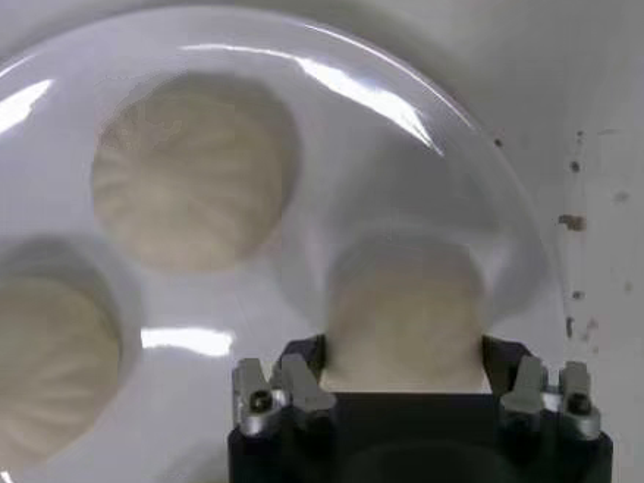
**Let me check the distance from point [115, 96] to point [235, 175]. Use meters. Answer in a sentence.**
The straight-line distance between point [115, 96] and point [235, 175] is 0.065 meters.

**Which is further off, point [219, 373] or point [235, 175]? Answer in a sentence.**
Of the pair point [219, 373] and point [235, 175], the one farther out is point [219, 373].

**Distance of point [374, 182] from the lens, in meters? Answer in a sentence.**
In camera coordinates, point [374, 182] has a depth of 0.243 meters.

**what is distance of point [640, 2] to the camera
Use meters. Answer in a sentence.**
From where the picture was taken, point [640, 2] is about 0.230 meters away.

